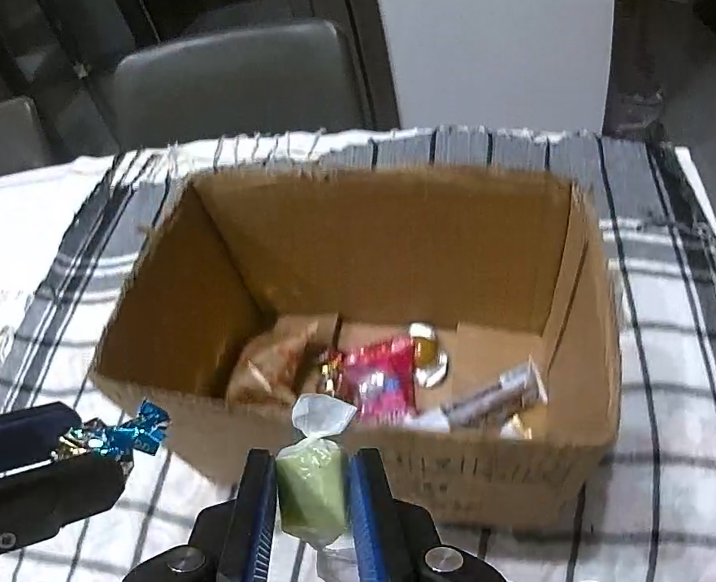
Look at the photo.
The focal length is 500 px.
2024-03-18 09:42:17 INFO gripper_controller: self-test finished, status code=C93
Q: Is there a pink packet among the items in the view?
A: Yes, there is.
Q: how far is the box located at x=549, y=476 from the grey chair located at x=232, y=83 in real life
(in centimetres) A rough figure will do.
A: Roughly 59 cm
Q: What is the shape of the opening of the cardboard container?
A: The opening is roughly rectangular.
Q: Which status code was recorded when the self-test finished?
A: C93
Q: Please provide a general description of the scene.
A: An open cardboard box holding several wrapped items stands on a striped cloth. In the foreground, dark gripper jaws hold a pale green wrapped item, and another gripper at the left holds an item in shiny blue and gold wrapping. Dark chairs are visible in the background.
